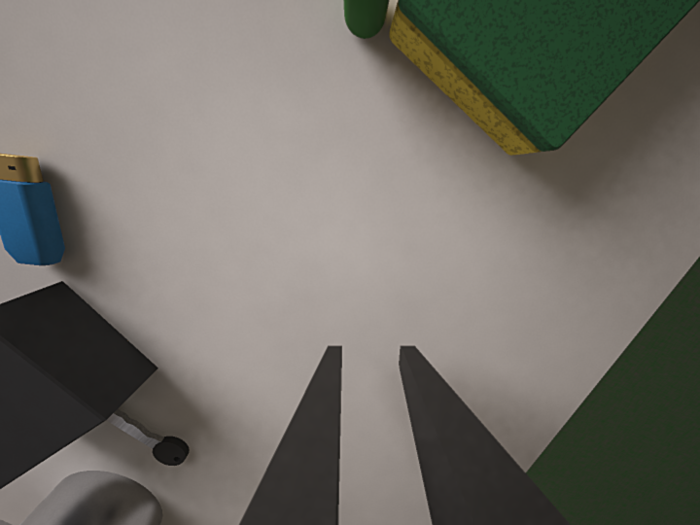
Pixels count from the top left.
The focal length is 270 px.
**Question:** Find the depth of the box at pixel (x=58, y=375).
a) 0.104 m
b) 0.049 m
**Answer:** a

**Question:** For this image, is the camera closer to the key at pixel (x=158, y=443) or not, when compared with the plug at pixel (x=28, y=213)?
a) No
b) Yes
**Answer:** a

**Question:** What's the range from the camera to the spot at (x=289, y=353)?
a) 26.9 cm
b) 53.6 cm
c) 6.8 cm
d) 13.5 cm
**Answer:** d

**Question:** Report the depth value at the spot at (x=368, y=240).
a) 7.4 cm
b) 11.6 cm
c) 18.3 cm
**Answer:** b

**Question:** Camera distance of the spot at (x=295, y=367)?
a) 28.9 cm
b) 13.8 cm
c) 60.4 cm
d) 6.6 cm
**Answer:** b

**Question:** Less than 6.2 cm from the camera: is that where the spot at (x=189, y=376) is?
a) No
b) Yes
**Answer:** a

